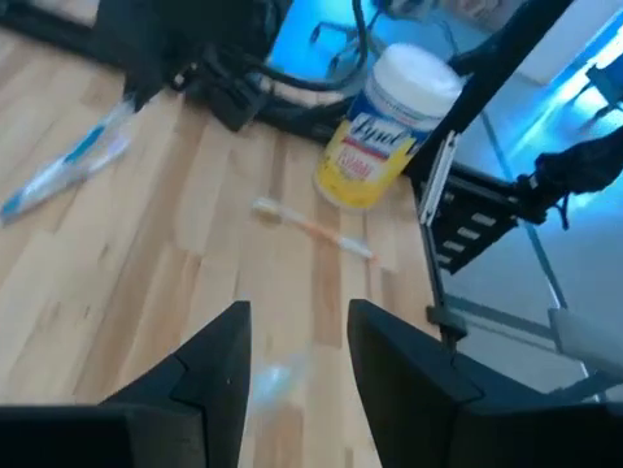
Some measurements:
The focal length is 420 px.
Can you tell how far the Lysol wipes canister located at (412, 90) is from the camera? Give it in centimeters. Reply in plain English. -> The distance between the lens and the Lysol wipes canister located at (412, 90) is 48.1 cm.
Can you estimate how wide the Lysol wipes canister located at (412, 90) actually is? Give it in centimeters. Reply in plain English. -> The breadth of the Lysol wipes canister located at (412, 90) is about 9.9 cm.
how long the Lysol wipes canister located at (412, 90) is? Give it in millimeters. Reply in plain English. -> Tip to tip, the Lysol wipes canister located at (412, 90) measures about 227 mm.
